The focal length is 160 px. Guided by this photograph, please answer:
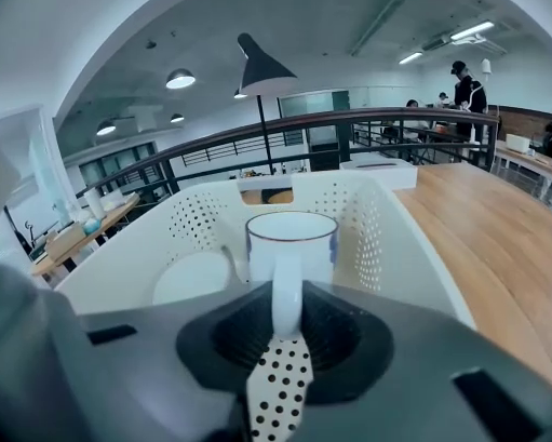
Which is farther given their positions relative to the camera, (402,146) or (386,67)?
(386,67)

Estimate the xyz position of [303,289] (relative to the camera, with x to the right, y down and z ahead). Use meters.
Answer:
(0.016, 0.043, 0.099)

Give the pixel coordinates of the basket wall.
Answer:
(411, 240)

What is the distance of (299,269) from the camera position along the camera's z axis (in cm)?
10.5

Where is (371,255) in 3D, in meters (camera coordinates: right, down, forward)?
(0.088, 0.034, 0.139)

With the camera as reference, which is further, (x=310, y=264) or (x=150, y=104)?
(x=150, y=104)

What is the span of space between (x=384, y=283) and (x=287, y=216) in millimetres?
96

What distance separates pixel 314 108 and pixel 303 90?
3.085 ft

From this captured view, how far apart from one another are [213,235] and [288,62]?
5817 mm

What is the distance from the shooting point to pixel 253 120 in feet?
17.000

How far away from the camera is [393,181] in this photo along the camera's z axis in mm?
373

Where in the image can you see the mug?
(291, 240)

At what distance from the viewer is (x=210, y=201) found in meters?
0.225

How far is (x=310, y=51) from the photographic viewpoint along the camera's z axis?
10.409 ft

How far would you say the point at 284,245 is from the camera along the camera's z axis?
111 millimetres

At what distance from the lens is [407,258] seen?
7.2cm

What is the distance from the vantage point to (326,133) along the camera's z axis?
17.451 ft

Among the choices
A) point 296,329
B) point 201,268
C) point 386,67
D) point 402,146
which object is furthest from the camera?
point 386,67

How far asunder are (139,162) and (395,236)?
1.670 metres
